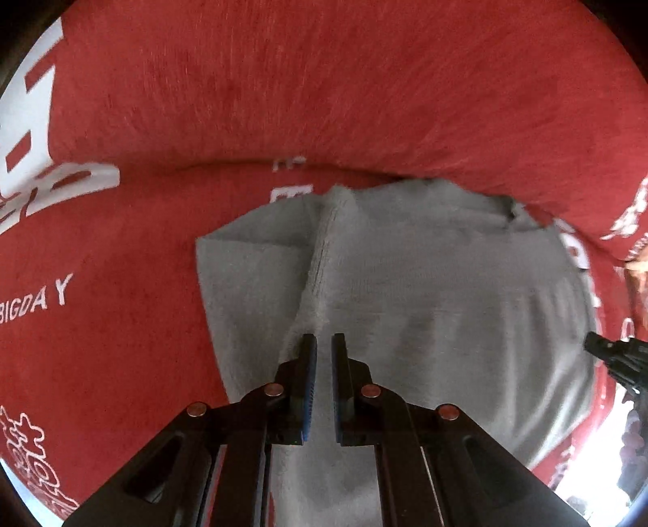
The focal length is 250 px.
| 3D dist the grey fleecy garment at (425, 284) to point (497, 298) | 2.8 inches |
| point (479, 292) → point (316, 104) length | 6.8 inches |
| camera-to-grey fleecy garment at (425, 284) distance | 6.5 inches |
